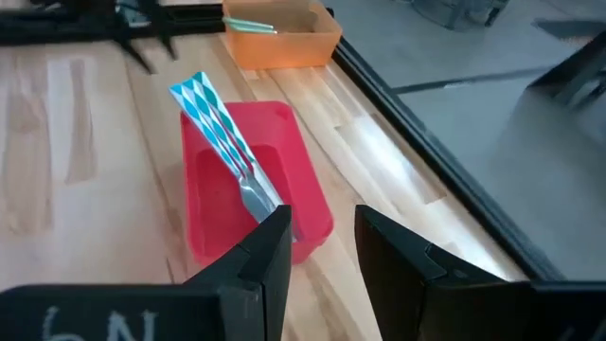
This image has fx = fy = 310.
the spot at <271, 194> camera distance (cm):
33.9
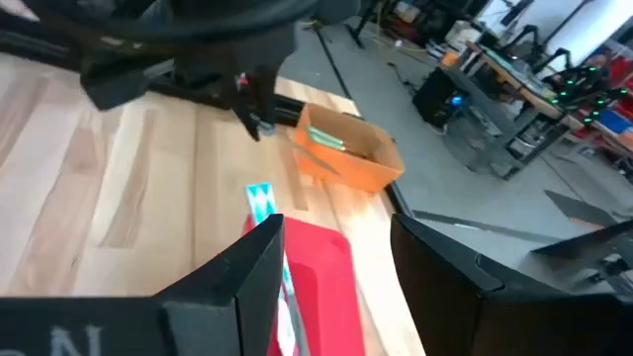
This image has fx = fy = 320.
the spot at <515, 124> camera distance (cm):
292.1
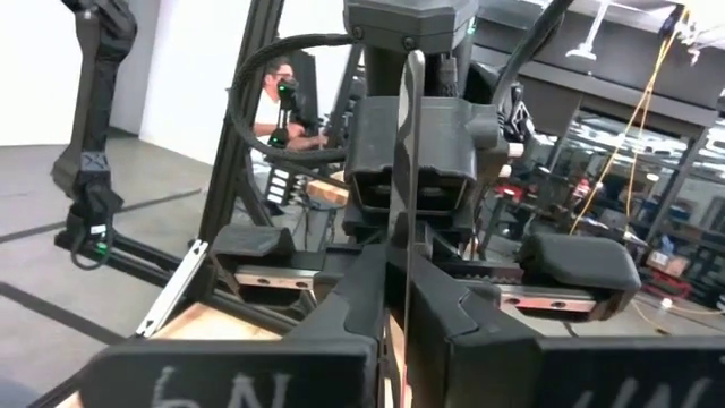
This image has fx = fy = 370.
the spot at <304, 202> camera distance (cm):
185.6
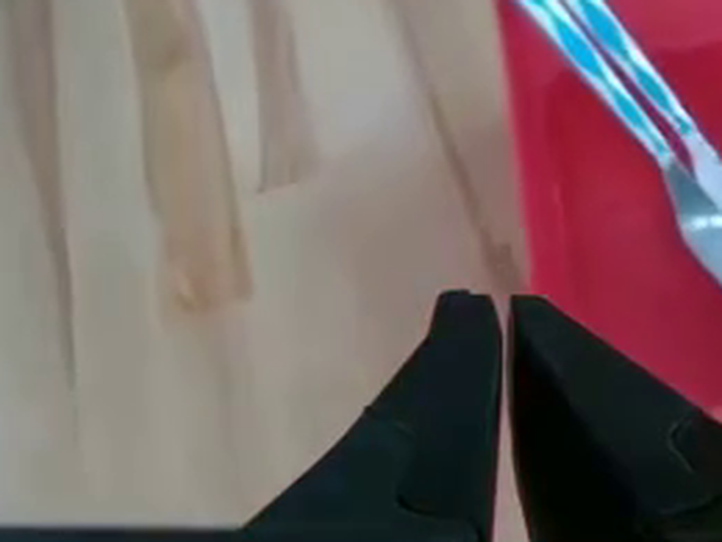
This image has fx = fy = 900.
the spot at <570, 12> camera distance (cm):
32.7
